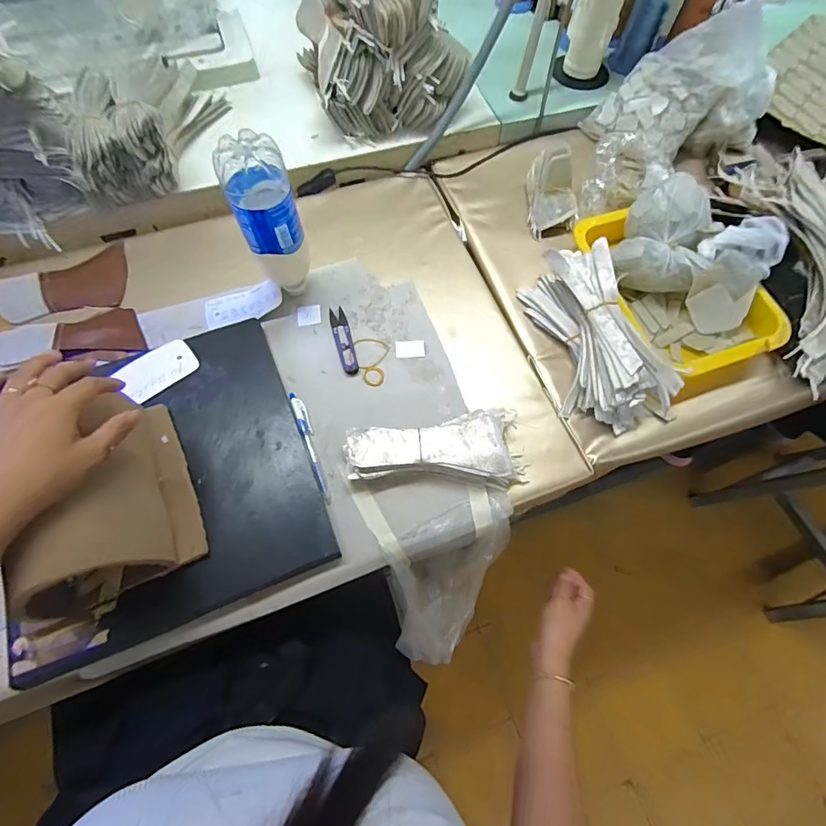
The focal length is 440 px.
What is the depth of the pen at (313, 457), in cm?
50.3
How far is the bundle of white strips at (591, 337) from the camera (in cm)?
54.6
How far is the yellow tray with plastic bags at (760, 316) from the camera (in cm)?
56.8
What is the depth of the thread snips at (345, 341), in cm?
56.5
